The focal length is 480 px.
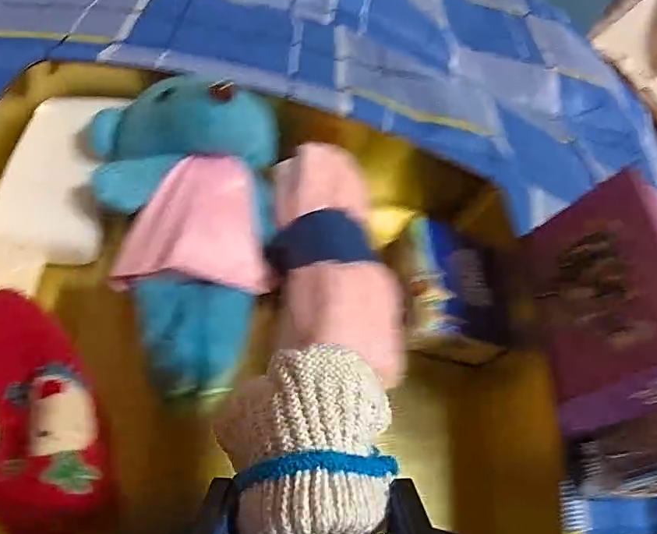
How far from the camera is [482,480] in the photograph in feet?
0.72

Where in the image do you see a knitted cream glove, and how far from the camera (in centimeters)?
(314,443), 10.1 centimeters

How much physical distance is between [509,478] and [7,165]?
0.958ft

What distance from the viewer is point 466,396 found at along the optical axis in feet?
0.81

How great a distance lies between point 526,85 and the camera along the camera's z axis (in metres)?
0.61

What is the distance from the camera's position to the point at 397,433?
21.8cm

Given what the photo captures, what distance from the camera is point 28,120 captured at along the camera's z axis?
0.21 m

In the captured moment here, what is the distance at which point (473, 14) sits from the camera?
2.212 feet

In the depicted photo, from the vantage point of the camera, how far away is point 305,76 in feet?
1.16

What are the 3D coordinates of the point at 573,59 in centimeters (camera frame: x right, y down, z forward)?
(38.5, -35.0, 64.7)

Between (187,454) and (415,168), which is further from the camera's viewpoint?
(415,168)

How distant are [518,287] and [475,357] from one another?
4.5 cm

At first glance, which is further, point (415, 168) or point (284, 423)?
point (415, 168)

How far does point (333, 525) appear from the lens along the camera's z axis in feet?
0.30

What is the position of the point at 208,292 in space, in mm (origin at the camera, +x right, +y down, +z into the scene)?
(-48, 10, 187)

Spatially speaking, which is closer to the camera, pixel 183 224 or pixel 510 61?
pixel 183 224

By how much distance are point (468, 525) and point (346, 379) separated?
5.90 inches

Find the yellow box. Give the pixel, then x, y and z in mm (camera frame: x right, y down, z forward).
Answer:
(478, 412), at (82, 76, 242)

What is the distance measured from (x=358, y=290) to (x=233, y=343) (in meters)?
0.05
